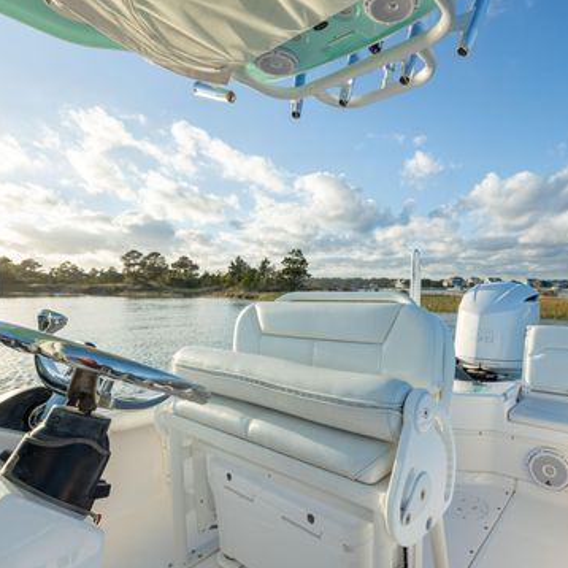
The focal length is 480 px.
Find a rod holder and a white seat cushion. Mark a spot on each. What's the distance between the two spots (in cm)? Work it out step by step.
Rod holder: at (411, 57), depth ≈ 154.4 cm
White seat cushion: at (300, 389), depth ≈ 143.9 cm
Gap in the image plane ≈ 110.9 cm
Depth gap = 154.4 - 143.9 = 10.5 cm
Distance = √(gap in the image plane² + depth gap²) = √(110.9² + 10.5²) = 111.4 cm
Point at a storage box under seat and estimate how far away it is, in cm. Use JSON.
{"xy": [297, 546], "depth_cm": 157.8}
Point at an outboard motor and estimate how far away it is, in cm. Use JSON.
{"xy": [494, 329], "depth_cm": 367.1}
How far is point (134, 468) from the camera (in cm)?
221.4
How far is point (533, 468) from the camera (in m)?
2.591
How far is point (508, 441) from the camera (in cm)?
266.2
